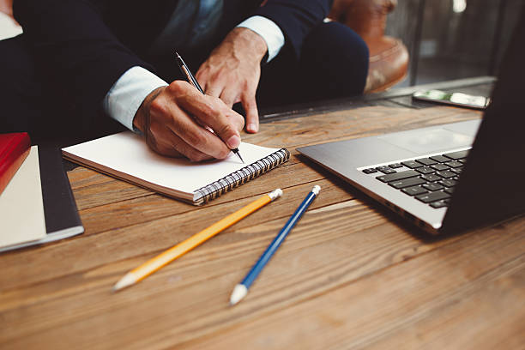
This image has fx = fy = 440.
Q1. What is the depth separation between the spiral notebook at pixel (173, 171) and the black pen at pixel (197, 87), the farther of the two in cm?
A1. 7.7 cm

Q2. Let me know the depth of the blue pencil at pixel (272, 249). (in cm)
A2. 31.3 cm

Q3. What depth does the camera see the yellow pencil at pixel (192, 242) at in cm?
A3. 32.0 cm

